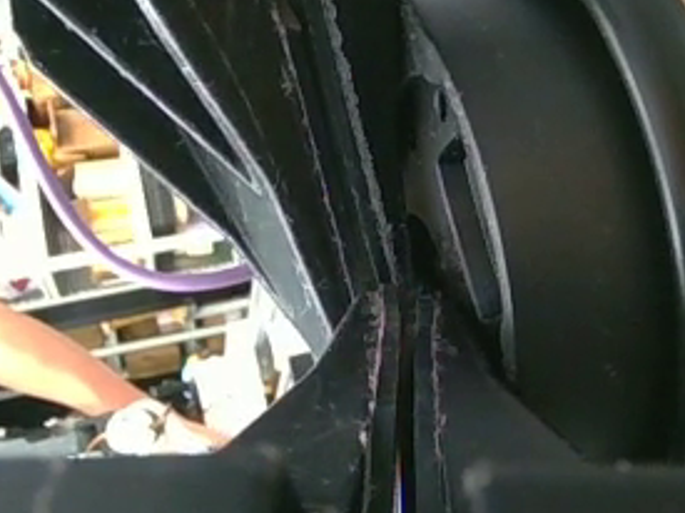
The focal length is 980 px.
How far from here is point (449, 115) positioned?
0.117 metres

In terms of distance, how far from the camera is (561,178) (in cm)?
10.1

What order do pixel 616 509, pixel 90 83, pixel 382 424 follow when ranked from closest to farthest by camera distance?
pixel 616 509 < pixel 382 424 < pixel 90 83

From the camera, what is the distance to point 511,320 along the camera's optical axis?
0.335 ft

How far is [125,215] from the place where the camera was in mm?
3237

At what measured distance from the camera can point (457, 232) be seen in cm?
12.3

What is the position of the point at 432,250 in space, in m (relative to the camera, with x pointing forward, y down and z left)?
(0.141, -0.001, -0.013)

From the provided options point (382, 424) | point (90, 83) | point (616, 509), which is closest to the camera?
point (616, 509)

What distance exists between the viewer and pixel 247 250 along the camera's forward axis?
0.543ft

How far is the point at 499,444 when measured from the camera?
86 mm

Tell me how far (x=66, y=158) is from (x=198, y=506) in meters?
3.326

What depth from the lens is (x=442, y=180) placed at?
0.128m

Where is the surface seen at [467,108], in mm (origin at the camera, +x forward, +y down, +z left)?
(107, -16, -14)

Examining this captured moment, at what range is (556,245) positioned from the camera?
0.330 feet

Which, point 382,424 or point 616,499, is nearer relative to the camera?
point 616,499

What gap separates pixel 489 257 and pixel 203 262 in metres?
3.368

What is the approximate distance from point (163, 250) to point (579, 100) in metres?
3.226

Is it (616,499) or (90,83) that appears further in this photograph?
(90,83)

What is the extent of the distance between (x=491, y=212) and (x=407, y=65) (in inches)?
1.51

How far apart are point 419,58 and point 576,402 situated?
0.161 feet

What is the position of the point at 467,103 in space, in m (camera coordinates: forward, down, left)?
(0.107, -0.017, -0.014)
